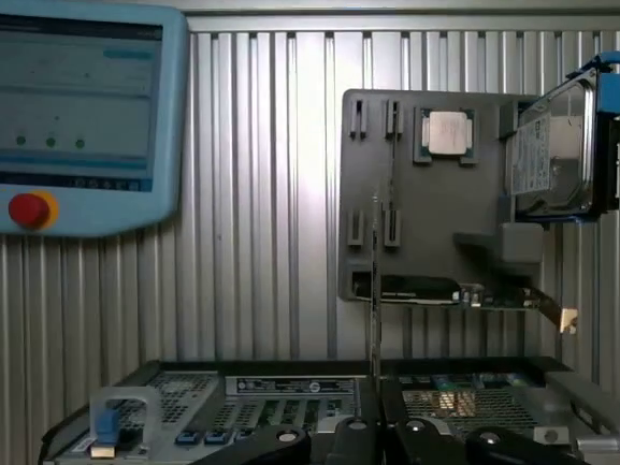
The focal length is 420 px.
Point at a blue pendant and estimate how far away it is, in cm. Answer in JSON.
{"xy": [86, 111], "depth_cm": 40.7}
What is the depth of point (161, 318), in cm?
44.1
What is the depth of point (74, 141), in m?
0.41
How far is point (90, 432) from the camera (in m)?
0.31
